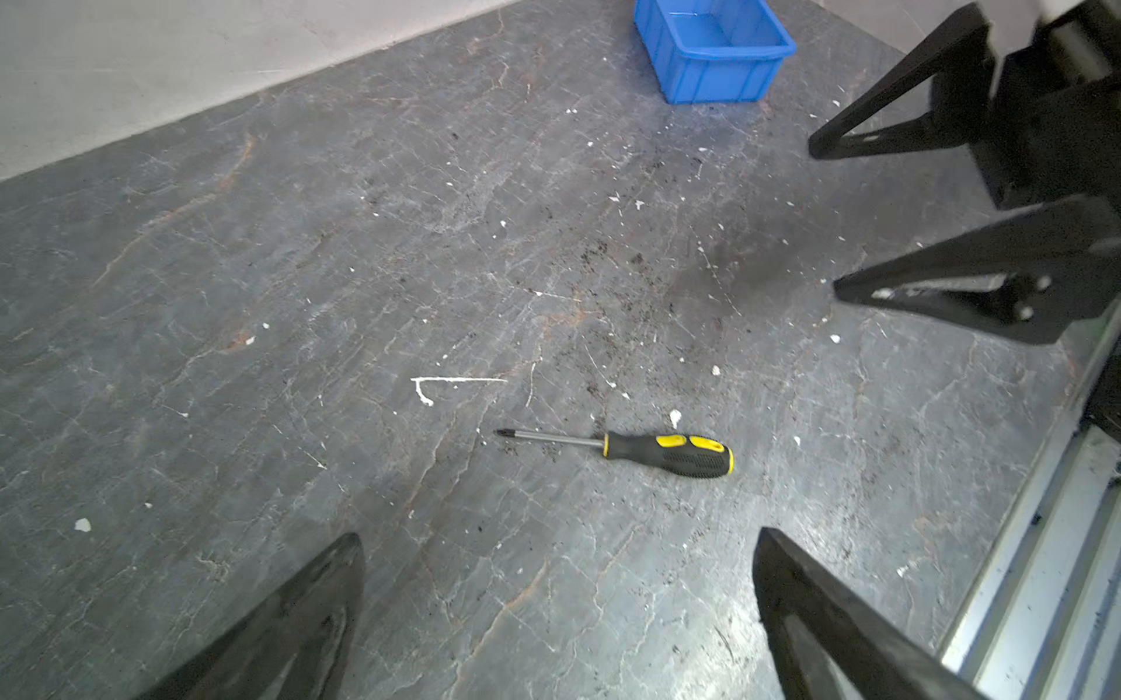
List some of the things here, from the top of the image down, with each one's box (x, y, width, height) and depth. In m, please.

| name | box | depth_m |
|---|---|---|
| blue plastic bin | [635, 0, 161, 103] | 0.428 |
| black yellow screwdriver | [496, 429, 238, 49] | 0.259 |

